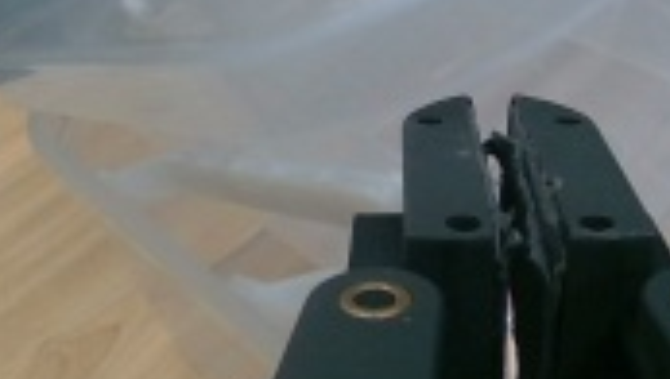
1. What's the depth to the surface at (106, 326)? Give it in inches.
Looks like 12 inches.
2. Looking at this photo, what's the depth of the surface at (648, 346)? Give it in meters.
About 0.07 meters.
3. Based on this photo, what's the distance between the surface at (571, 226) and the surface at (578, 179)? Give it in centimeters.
The distance is about 1 centimeter.
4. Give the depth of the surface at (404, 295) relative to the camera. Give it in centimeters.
Close to 8 centimeters.
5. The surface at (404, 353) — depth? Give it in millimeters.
69 millimeters from the camera.
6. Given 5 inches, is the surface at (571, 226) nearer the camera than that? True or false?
True
